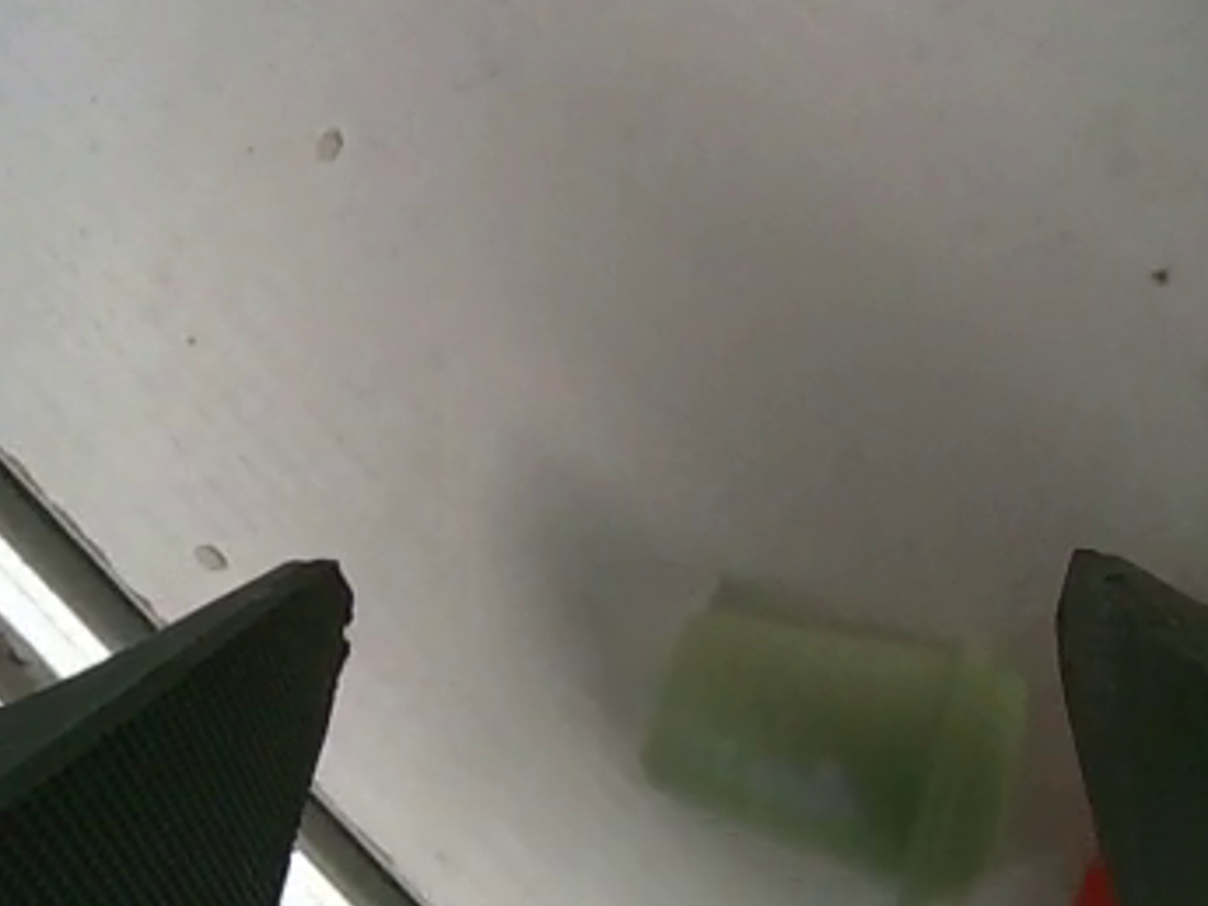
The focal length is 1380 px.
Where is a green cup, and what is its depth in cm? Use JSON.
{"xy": [870, 750], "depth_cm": 19.1}
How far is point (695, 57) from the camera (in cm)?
19.0
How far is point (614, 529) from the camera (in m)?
0.192
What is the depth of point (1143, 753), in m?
0.124
